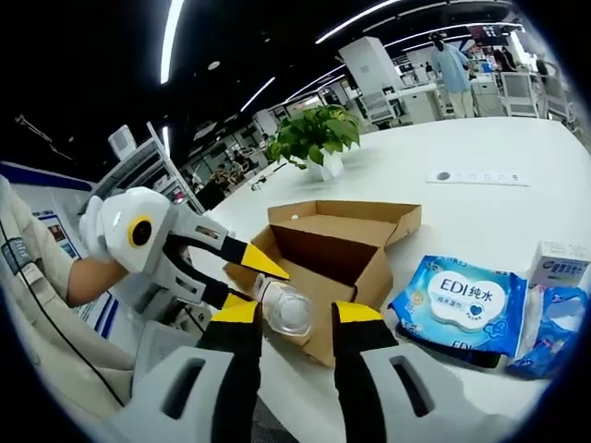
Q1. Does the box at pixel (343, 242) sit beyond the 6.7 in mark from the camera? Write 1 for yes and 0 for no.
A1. 1

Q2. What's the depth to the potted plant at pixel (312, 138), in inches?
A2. 25.4

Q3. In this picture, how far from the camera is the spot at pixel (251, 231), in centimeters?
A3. 72.8

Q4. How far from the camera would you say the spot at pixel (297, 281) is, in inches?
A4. 14.9

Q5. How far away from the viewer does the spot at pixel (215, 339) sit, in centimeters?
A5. 6.4

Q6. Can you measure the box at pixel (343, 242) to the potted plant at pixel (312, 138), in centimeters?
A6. 48.2

